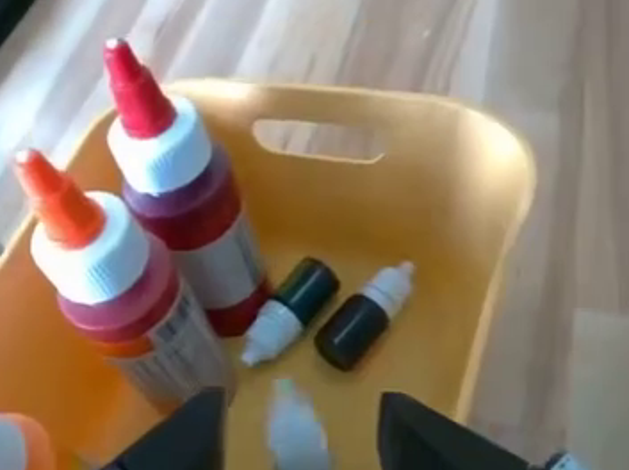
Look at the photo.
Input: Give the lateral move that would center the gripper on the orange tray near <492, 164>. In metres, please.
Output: right: 0.057
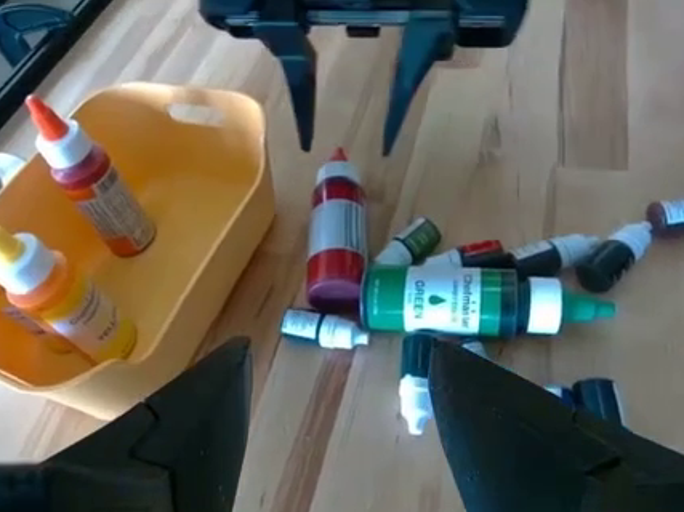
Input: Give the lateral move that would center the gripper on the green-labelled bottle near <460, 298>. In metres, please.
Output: right: 0.068
